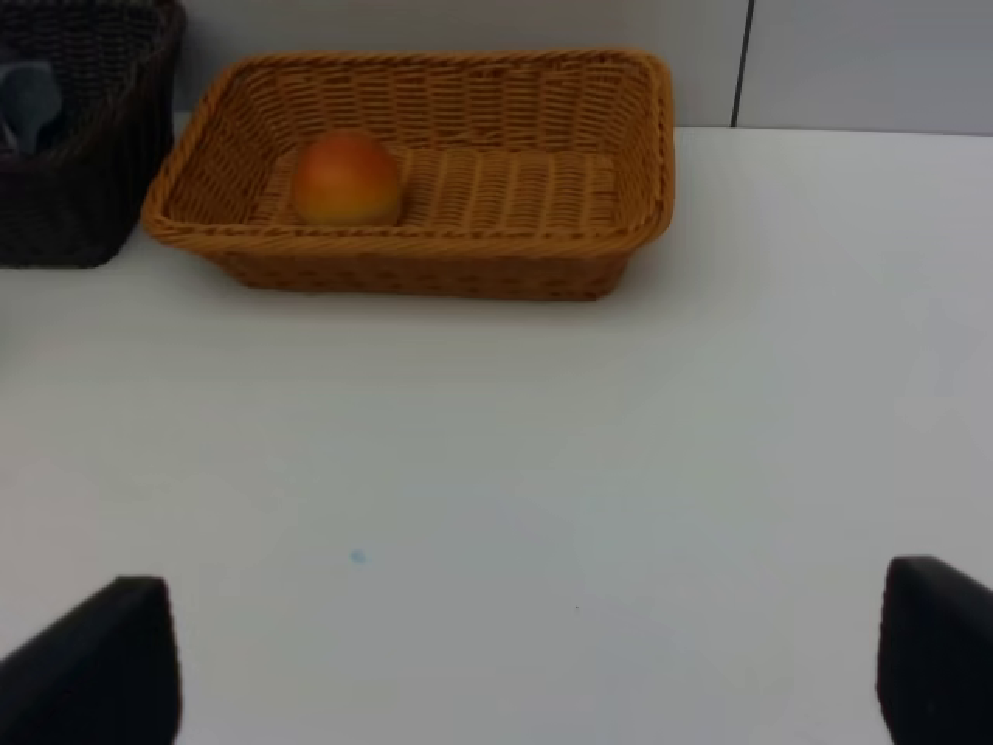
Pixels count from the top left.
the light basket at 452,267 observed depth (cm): 54
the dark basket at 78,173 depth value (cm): 54
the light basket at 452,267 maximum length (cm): 30
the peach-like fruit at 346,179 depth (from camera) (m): 0.56
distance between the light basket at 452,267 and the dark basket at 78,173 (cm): 22
